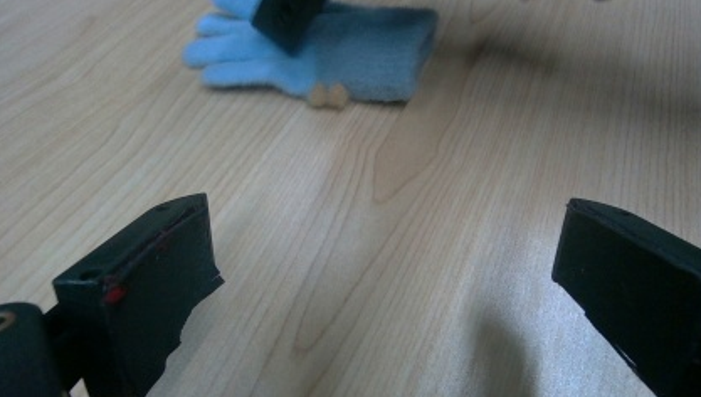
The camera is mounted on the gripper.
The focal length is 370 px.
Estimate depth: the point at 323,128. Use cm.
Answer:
Around 16.2 centimetres.
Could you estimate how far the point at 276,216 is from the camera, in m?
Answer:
I'd estimate 0.138 metres.
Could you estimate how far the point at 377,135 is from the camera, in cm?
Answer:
Somewhere near 15.8 centimetres.
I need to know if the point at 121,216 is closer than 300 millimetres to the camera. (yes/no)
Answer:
Yes.
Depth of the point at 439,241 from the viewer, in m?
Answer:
Somewhere near 0.128 metres.
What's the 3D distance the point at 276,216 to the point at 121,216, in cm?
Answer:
Close to 6.3 centimetres.
